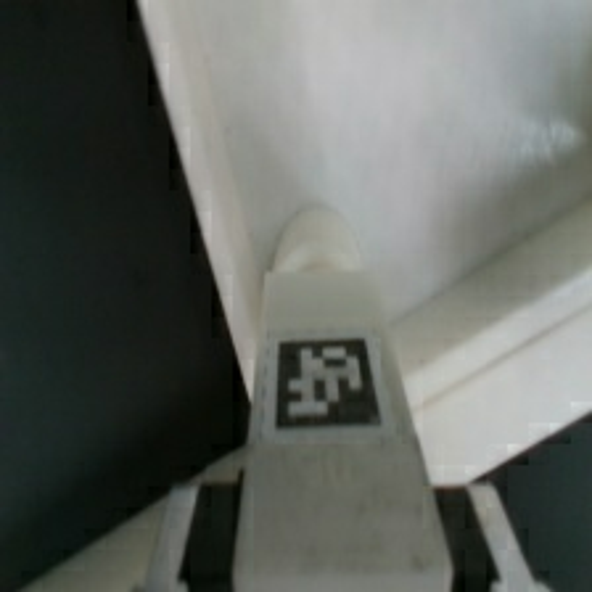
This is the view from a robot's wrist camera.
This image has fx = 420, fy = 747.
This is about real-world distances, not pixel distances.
Distance, the spot at (141, 27) to the spot at (228, 405)? No need to be exact. Answer: approx. 85mm
How far back from the lens is the spot at (228, 405)? No need to be exact. Answer: approx. 169mm
Along the viewing direction, how far away is the spot at (43, 239)? No need to be exact. Answer: approx. 157mm
Can you tell how far the spot at (289, 141) is from the camera? No need to be exact. Answer: approx. 146mm
What depth would a depth sensor at the camera report for the spot at (146, 236)? No need to be exact. Answer: approx. 156mm
What is the distance between the camera and the spot at (236, 434)? No need to be exact. Answer: approx. 172mm
How far into the scene is the spot at (48, 104), counting from the camera? No need to be exact. Answer: approx. 147mm
Find the depth of the spot at (141, 27). No need to be exact. Answer: approx. 141mm
